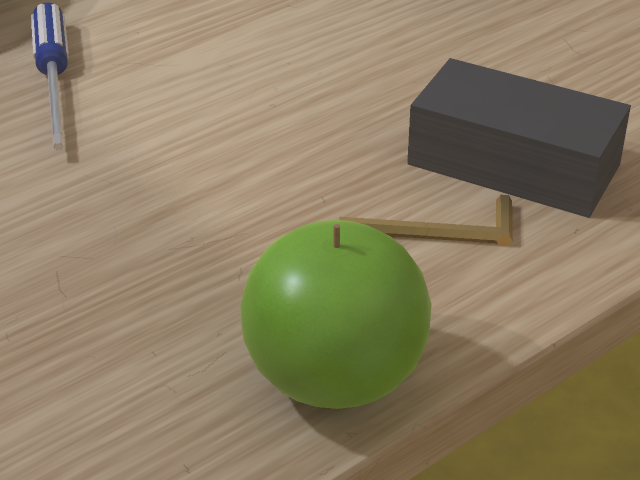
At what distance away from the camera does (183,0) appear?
81.6 cm

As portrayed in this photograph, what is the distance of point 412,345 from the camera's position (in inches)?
20.19

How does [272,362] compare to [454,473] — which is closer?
[272,362]

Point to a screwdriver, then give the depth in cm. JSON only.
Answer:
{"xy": [51, 57], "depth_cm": 73.4}

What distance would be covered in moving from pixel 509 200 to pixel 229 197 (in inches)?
5.56

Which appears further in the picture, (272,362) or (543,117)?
(543,117)

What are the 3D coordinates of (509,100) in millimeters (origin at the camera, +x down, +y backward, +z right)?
(-71, -659, 97)

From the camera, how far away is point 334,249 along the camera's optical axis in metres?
0.511

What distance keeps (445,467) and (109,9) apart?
0.761 m

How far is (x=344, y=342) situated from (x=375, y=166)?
197 mm

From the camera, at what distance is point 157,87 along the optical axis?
0.737 m

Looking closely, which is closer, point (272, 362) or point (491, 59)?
point (272, 362)

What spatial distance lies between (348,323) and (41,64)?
1.054 ft

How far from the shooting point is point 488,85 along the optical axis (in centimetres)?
67.0

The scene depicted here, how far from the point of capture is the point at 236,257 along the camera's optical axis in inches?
24.42

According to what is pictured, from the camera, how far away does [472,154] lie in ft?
2.150

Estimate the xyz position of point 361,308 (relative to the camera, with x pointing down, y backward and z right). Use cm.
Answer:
(2.6, -49.8, 1.6)

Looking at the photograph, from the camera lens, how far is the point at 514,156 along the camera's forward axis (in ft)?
2.112

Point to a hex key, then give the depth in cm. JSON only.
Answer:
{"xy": [450, 230], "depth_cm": 62.6}
